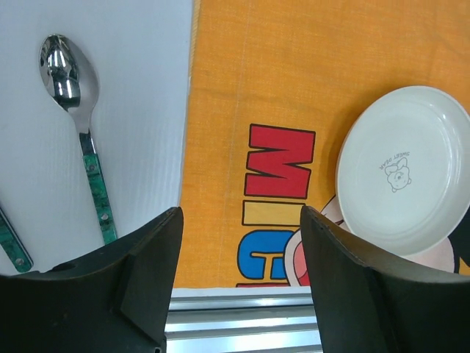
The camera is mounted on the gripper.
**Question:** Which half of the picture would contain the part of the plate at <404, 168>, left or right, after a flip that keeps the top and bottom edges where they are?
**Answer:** left

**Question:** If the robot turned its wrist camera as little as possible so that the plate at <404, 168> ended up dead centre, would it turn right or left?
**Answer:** right

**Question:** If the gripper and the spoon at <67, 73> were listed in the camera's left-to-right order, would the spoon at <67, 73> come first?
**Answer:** yes

